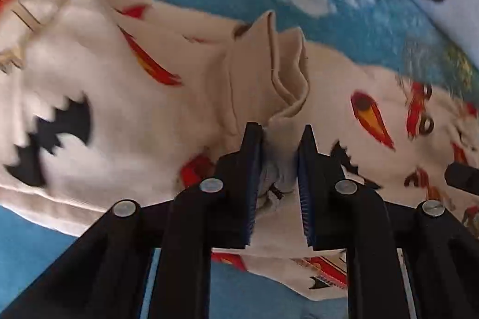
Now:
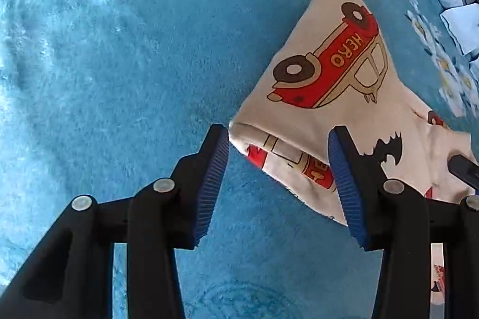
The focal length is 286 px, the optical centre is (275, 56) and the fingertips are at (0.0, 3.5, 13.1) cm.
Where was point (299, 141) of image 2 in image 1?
out of view
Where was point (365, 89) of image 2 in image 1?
out of view
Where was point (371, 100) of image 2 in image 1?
[14, 67]
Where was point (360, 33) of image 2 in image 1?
out of view
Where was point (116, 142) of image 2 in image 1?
out of view
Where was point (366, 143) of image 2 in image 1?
[16, 130]
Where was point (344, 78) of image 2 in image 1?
out of view
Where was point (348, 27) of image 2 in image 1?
out of view
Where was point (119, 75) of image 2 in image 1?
out of view
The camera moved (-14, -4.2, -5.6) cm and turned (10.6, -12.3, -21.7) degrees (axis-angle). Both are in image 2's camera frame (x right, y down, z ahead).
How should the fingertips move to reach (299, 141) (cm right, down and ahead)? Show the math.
In image 1: out of view, so can't triangulate
Depth ≈ 13.0 cm
Right of the camera = (x - centre x) * depth / focal length = (299 - 275) * 13.0 / 286 = 1.1 cm
Down from the camera = (y - centre y) * depth / focal length = (141 - 56) * 13.0 / 286 = 3.9 cm
From the fingertips = (right, down, depth) - fingertips = (1.1, 3.9, 13.0) - (0.0, 3.5, 13.1) = (1.1, 0.4, -0.1) cm
Between the fingers? yes
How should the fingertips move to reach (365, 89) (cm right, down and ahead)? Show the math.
In image 1: out of view, so can't triangulate
Depth ≈ 15.9 cm
Right of the camera ≈ 5.2 cm
Down from the camera ≈ 1.9 cm
From the fingertips = (right, down, depth) - fingertips = (5.2, 1.9, 15.9) - (0.0, 3.5, 13.1) = (5.2, -1.6, 2.8) cm
Between the fingers? no
